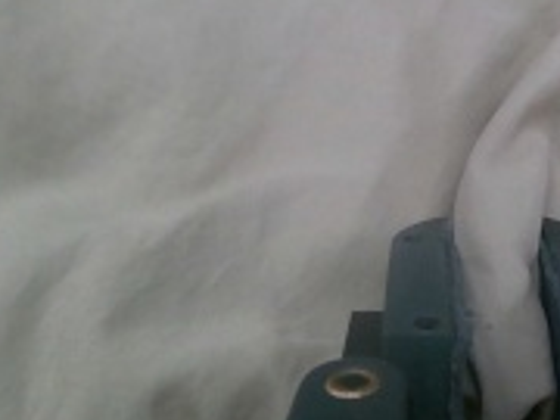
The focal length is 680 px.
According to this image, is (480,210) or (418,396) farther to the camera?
(480,210)

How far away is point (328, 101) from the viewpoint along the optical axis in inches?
5.82

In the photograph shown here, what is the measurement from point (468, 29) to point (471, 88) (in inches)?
0.83

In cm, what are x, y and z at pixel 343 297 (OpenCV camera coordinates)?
(1.1, 1.5, 11.5)

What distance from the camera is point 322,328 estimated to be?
0.112 m

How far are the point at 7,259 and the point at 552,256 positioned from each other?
0.285ft

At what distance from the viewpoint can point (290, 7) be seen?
16.7 centimetres

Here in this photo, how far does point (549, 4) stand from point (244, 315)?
0.359 ft

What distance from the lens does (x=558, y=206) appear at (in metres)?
0.124

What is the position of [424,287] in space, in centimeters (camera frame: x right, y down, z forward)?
(1.8, 1.0, 8.4)

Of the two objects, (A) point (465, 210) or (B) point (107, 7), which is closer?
(A) point (465, 210)

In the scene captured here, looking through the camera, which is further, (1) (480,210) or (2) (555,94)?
(2) (555,94)

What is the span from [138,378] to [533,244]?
0.061 m

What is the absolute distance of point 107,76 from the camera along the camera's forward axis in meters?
0.153

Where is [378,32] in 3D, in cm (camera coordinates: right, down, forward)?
(2.4, -4.2, 16.2)

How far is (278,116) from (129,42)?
39 millimetres

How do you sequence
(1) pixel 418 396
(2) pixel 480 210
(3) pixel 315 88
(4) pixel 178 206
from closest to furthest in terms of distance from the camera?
(1) pixel 418 396, (2) pixel 480 210, (4) pixel 178 206, (3) pixel 315 88

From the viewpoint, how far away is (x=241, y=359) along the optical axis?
0.348ft

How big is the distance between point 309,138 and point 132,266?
4.5 cm

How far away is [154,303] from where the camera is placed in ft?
0.373

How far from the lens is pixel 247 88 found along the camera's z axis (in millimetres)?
151

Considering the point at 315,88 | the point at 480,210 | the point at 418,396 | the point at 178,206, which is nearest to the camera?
the point at 418,396

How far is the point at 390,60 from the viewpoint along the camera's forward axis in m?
0.155
